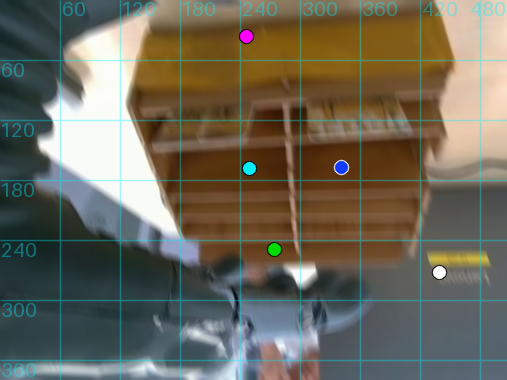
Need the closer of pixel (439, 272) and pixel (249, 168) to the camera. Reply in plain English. Between pixel (249, 168) and pixel (439, 272), the nearer to the camera turns out to be pixel (249, 168).
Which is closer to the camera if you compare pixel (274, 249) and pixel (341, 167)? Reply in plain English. Checking pixel (274, 249) against pixel (341, 167), the one with less depth is pixel (341, 167).
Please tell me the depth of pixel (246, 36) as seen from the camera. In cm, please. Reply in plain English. Pixel (246, 36) sits 23.7 cm from the camera.
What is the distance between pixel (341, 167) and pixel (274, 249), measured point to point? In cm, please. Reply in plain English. The estimated distance from pixel (274, 249) to pixel (341, 167) is 10.4 cm.
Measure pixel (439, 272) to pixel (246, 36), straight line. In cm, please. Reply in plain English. The straight-line distance between pixel (439, 272) and pixel (246, 36) is 36.1 cm.
